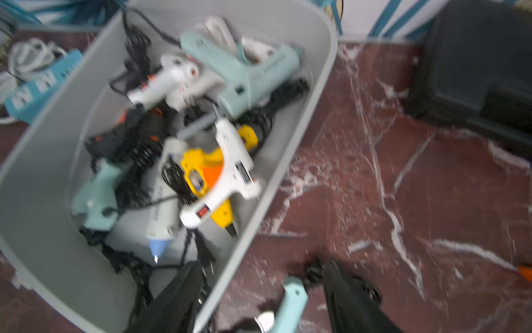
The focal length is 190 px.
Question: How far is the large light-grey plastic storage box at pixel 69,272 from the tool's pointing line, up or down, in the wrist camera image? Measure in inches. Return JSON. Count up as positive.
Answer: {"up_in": -5.2}

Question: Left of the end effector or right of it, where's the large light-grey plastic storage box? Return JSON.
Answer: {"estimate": "left"}

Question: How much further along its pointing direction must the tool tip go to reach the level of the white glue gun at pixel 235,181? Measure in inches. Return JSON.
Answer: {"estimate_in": 5.7}

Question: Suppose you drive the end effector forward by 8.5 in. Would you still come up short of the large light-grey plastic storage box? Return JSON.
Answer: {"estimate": false}

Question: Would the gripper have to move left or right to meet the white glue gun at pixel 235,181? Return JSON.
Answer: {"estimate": "left"}

